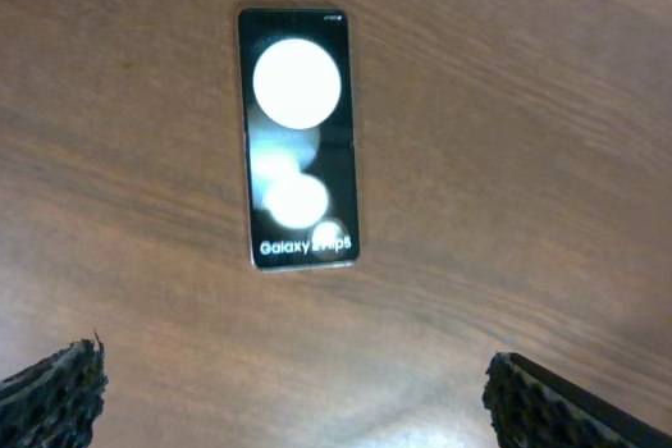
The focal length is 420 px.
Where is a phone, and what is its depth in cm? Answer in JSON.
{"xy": [293, 40], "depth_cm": 26.8}
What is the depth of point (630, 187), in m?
0.315
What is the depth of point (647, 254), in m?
0.319
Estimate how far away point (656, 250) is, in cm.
32.0
